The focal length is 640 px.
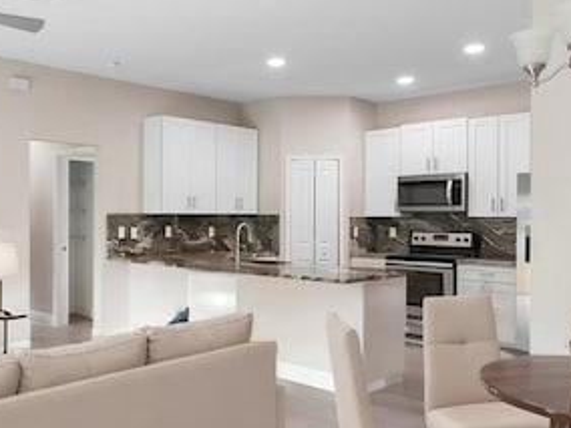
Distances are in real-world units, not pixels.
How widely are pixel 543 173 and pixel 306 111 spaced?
4.68 meters

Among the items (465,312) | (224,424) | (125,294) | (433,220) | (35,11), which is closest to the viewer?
(224,424)

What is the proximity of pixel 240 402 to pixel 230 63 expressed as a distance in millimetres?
4009

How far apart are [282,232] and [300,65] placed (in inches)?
98.4

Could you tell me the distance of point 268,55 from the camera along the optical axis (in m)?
5.88

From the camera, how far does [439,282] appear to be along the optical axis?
7.33 m

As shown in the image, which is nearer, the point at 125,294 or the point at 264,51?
the point at 264,51

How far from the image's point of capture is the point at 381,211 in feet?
26.5

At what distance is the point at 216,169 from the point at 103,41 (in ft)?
9.02

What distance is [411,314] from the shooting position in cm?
743

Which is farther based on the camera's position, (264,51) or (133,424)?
(264,51)

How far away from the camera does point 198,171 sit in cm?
744

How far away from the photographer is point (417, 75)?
688 centimetres

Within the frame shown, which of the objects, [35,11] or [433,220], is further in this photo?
[433,220]

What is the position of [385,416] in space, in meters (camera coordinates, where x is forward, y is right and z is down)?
(4.48, 0.64, 1.37)

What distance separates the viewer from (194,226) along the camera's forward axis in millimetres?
7899

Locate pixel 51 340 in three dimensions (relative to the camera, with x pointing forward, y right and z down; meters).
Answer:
(6.48, -2.51, 1.37)

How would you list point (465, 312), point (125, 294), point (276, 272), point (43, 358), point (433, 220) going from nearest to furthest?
point (43, 358), point (465, 312), point (276, 272), point (125, 294), point (433, 220)

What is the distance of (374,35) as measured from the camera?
533 cm

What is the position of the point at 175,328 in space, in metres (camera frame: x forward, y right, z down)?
(2.75, -0.49, 0.50)

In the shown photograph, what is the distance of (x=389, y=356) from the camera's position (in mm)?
5294

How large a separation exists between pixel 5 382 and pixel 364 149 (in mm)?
6639

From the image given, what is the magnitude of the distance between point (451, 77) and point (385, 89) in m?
0.79
